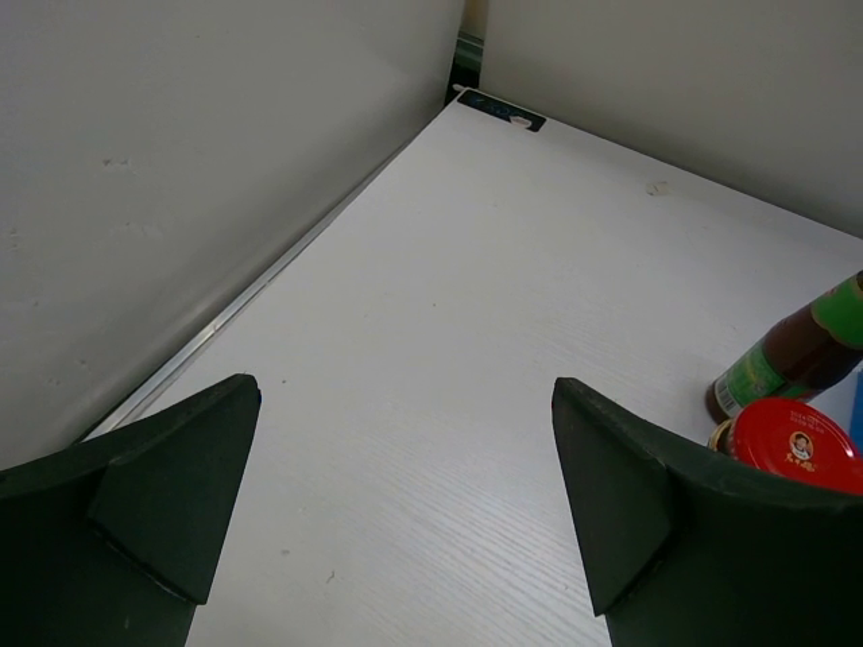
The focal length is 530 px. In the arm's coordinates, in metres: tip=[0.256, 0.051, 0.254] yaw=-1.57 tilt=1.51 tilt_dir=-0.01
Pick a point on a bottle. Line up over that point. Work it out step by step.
Bottle: pixel (813, 347)
Going straight down, the gripper lands at: (378, 571)
Offset right in the image ≈ 0.270 m
Offset up in the image ≈ 0.114 m
Image right, in the arm's axes = (cos(yaw), sin(yaw)) = (cos(-1.57), sin(-1.57)) = (0.001, -1.000)
Image up, in the arm's axes = (-sin(yaw), cos(yaw)) = (1.000, 0.001)
Move = offset right * image right + offset up * image up = 0.270 * (0.001, -1.000) + 0.114 * (1.000, 0.001) = (0.114, -0.270) m
New position = tip + move = (0.256, 0.051) + (0.114, -0.270) = (0.370, -0.219) m
Distance to move = sqrt(0.114^2 + (-0.270)^2) = 0.293 m
Lined up to begin with (within 0.02 m)? 0.293 >= 0.02, so no
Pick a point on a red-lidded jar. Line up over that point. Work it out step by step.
Red-lidded jar: pixel (780, 437)
Going straight down, the gripper lands at: (378, 571)
Offset right in the image ≈ 0.202 m
Offset up in the image ≈ 0.040 m
Image right, in the arm's axes = (cos(yaw), sin(yaw)) = (cos(-1.57), sin(-1.57)) = (0.001, -1.000)
Image up, in the arm's axes = (-sin(yaw), cos(yaw)) = (1.000, 0.001)
Move = offset right * image right + offset up * image up = 0.202 * (0.001, -1.000) + 0.040 * (1.000, 0.001) = (0.040, -0.202) m
New position = tip + move = (0.256, 0.051) + (0.040, -0.202) = (0.296, -0.151) m
Distance to move = sqrt(0.040^2 + (-0.202)^2) = 0.206 m
Lined up to begin with (within 0.02 m)? 0.206 >= 0.02, so no
